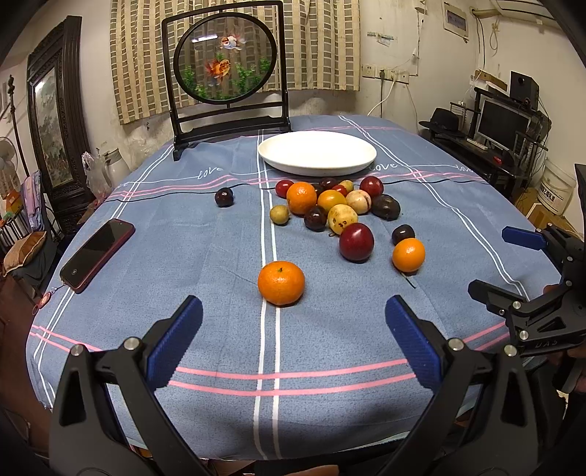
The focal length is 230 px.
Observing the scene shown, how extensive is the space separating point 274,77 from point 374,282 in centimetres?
125.5

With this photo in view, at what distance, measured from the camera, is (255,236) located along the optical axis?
0.29m

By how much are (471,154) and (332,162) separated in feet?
3.40

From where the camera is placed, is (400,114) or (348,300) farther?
(400,114)

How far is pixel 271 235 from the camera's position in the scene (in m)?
0.29

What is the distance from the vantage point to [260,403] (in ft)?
0.41

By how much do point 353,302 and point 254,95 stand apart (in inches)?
50.71

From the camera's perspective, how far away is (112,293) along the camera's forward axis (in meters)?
0.21

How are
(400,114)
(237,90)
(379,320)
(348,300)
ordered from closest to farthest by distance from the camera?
(379,320), (348,300), (237,90), (400,114)

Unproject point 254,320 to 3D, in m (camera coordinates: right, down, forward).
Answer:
(-0.035, 0.080, 0.191)

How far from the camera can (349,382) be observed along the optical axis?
0.14 metres

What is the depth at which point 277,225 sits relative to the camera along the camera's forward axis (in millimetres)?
312

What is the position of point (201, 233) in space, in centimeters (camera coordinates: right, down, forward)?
(-12.9, 0.2, 29.8)

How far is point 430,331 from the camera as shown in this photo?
7.1 centimetres

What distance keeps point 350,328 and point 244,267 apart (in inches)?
5.22

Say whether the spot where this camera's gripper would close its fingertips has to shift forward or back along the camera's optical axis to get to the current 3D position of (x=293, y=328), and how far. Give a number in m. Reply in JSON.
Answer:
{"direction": "forward", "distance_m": 0.051}

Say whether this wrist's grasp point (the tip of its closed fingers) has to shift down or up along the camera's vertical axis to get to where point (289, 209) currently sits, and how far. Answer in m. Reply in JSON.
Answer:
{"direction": "up", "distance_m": 0.068}

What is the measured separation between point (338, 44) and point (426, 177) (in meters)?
1.02

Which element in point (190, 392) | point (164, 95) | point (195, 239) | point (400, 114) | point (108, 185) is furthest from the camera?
point (400, 114)

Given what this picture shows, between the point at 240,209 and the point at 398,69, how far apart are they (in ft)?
4.73

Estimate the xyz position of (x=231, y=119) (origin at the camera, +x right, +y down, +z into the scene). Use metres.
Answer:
(-0.367, -0.673, 1.185)

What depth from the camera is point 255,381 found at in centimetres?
14.1

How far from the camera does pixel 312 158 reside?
471 millimetres

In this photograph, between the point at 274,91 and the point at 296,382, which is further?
the point at 274,91

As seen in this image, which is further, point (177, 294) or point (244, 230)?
point (244, 230)

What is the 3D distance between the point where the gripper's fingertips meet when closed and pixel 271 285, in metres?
0.07

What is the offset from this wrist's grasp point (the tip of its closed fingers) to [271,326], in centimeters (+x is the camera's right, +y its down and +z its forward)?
(-1.8, 4.8, 5.4)
